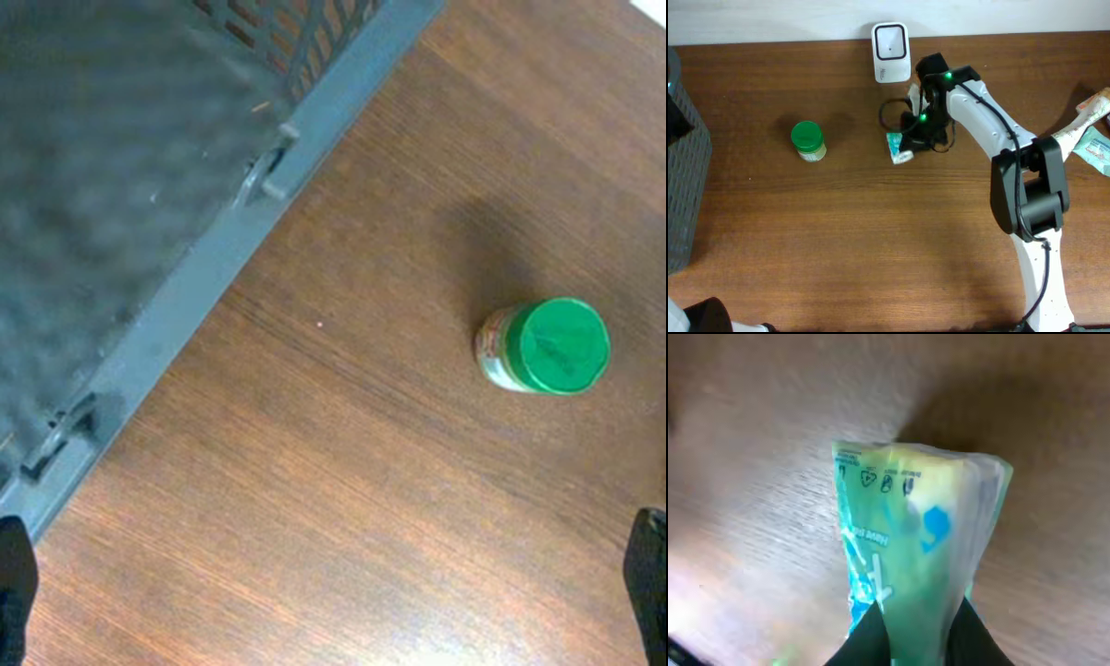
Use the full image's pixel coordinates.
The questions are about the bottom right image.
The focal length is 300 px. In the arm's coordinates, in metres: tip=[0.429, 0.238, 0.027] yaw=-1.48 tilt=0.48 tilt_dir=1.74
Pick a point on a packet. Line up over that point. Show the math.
Packet: at (911, 546)
Spot straight below the gripper: (955, 553)
Offset right in the image ~ 0.005 m, ignoring height (the point only appears left of the landing spot because of the viewpoint)
Offset up in the image ~ 0.033 m
Image right, in the arm's axes = (cos(yaw), sin(yaw)) = (cos(-1.48), sin(-1.48)) = (0.091, -0.996)
Image up, in the arm's axes = (-sin(yaw), cos(yaw)) = (0.996, 0.091)
Move = offset right * image right + offset up * image up = 0.005 * (0.091, -0.996) + 0.033 * (0.996, 0.091) = (0.033, -0.002) m
New position = tip + move = (0.429, 0.238) + (0.033, -0.002) = (0.462, 0.236) m
Length of the move = sqrt(0.033**2 + (-0.002)**2) = 0.033 m
Lined up to begin with (within 0.02 m)? 0.033 >= 0.02, so no
